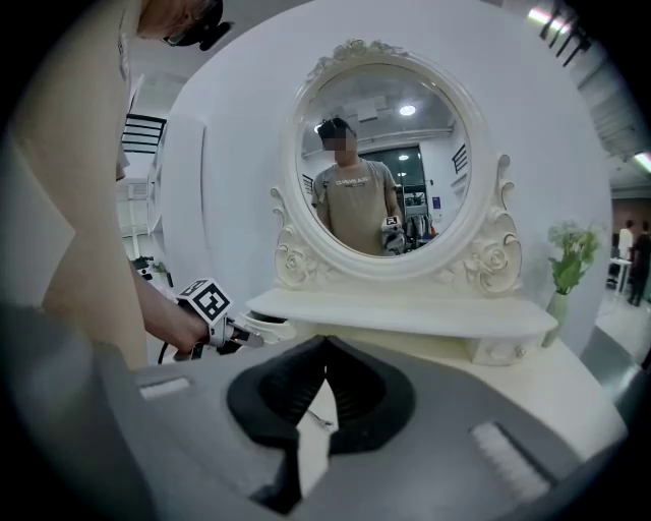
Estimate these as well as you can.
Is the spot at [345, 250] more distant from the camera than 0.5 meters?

Nope.

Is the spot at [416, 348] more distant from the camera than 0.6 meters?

Nope.

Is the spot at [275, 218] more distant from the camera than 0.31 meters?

Yep.

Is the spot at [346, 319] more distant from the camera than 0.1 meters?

Yep.

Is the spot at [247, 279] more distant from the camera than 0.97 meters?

Nope.

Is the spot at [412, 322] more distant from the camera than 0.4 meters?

Nope.

